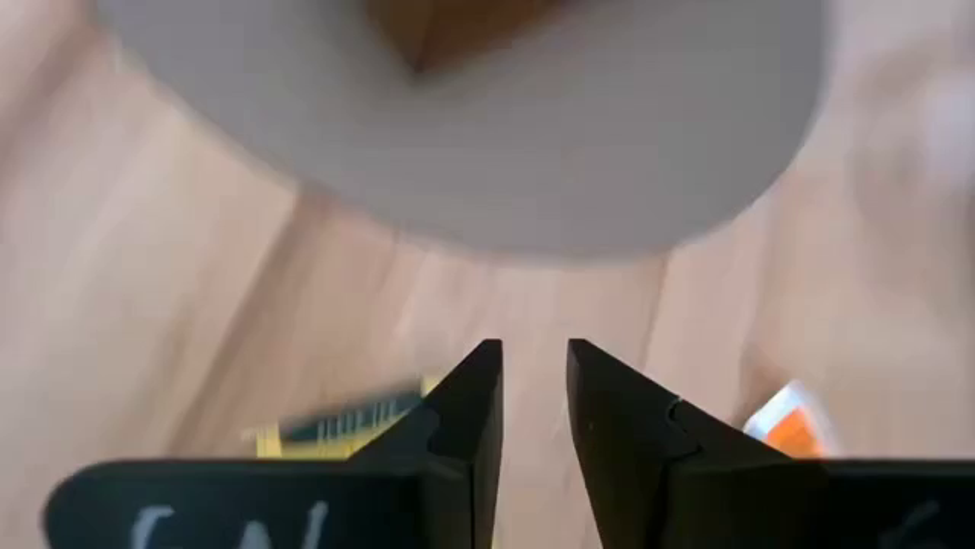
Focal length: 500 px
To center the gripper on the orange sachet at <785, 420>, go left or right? Right.
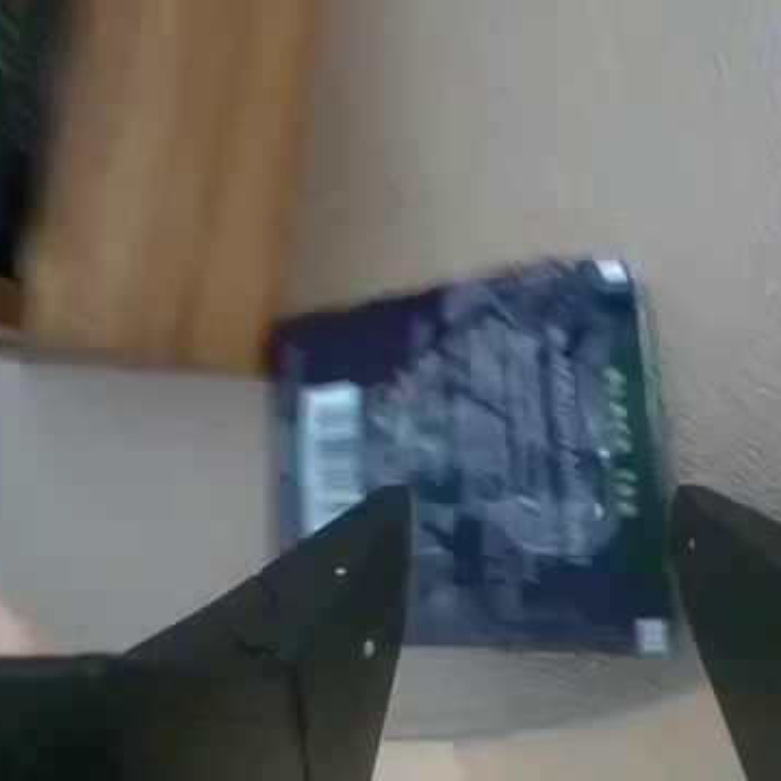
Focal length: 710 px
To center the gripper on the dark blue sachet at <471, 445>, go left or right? Left.
